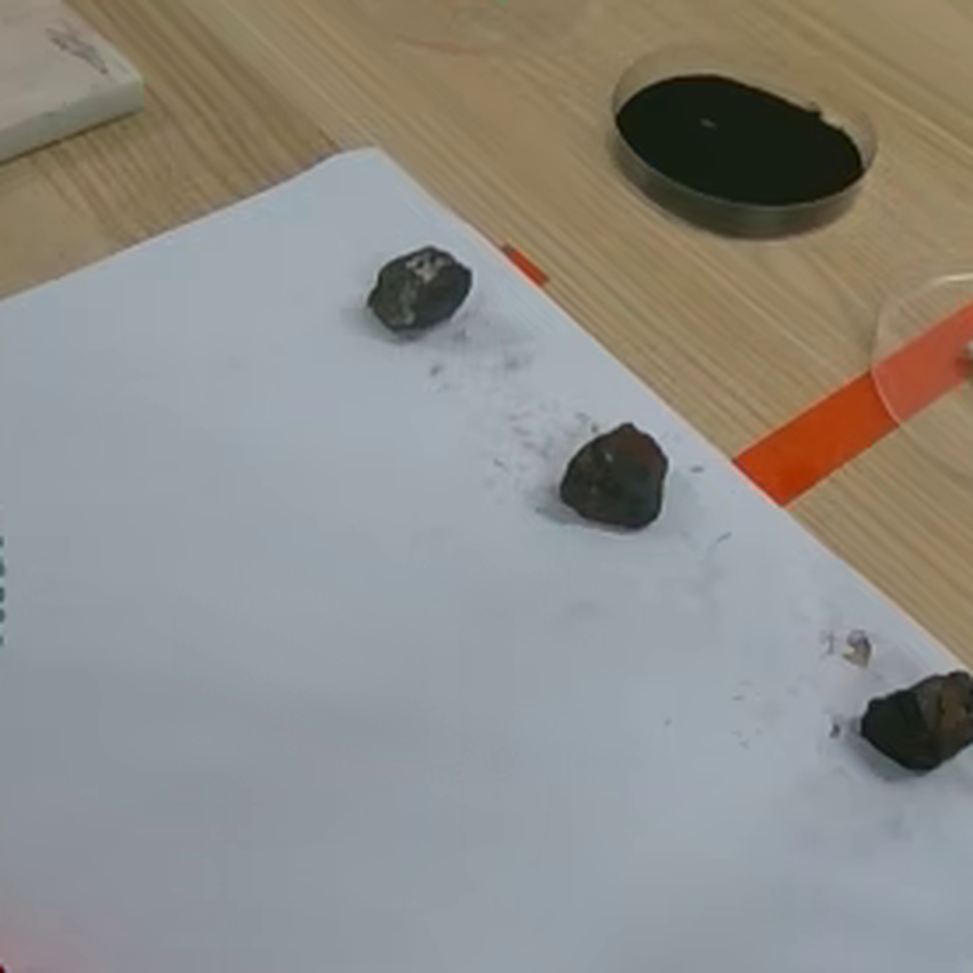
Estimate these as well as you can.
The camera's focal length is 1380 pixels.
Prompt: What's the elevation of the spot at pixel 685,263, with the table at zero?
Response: 0 millimetres

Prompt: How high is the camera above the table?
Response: 284 millimetres

